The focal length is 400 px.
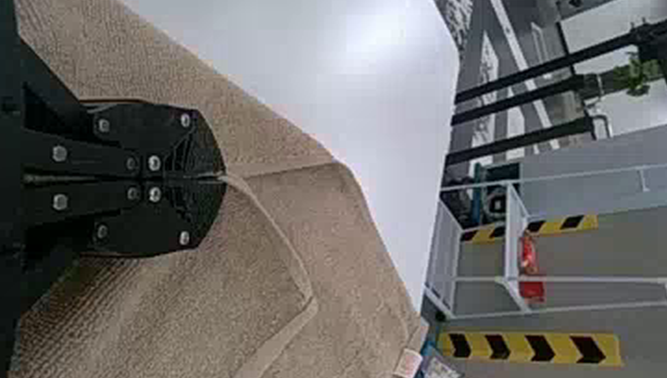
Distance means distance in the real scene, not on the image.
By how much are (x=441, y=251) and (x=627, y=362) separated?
2.969ft

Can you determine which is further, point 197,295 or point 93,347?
point 197,295

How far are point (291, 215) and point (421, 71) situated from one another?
0.34 metres

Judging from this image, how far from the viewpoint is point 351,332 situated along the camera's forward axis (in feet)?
1.00

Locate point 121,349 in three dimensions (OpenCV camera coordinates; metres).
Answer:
(-0.094, 0.072, 0.188)

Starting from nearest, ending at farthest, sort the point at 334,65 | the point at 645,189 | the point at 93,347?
the point at 93,347
the point at 334,65
the point at 645,189

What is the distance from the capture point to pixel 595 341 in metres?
1.59

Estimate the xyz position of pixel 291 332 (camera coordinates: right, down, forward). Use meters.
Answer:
(-0.026, 0.090, 0.257)

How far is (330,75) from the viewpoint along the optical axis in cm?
37.0

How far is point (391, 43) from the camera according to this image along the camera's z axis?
0.48 m

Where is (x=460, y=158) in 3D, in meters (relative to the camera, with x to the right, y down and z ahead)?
(0.673, -0.162, 2.083)

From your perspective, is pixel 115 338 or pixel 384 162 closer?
pixel 115 338

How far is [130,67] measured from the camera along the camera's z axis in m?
0.21

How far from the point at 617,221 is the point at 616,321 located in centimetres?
51.2

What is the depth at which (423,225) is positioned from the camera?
44.6 cm

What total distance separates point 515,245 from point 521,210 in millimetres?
281

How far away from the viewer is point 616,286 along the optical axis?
167.9 cm

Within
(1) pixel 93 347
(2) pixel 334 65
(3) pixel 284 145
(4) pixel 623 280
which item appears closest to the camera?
(1) pixel 93 347

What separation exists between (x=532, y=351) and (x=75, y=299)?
6.468 feet

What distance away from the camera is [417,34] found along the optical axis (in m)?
0.55

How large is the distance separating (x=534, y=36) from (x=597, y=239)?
4.15 metres

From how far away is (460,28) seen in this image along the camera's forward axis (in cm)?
331.9

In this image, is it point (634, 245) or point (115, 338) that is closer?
point (115, 338)
